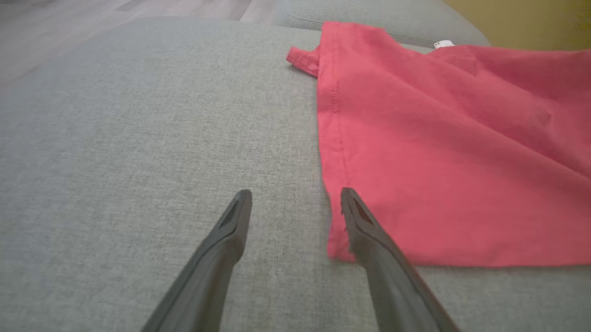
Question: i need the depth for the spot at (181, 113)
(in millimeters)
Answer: 168 mm

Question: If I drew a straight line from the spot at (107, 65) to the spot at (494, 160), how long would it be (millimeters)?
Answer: 344 mm

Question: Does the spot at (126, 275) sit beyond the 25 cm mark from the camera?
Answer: no

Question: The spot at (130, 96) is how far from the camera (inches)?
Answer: 7 in

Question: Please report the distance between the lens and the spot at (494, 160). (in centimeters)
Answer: 16 cm

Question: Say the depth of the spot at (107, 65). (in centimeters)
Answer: 21 cm

